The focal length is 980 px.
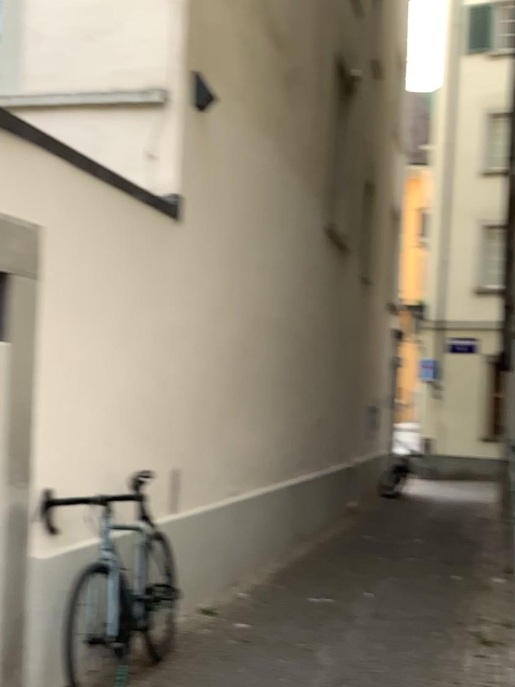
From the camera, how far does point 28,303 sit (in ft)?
14.0

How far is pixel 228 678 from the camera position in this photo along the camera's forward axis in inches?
190

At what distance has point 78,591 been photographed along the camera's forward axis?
4.73m

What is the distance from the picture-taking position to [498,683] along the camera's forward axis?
4.82m

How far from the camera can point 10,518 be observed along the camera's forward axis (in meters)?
4.19

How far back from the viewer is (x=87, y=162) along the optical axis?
4.86 meters

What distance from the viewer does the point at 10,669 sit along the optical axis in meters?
4.19

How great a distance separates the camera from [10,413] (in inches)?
165
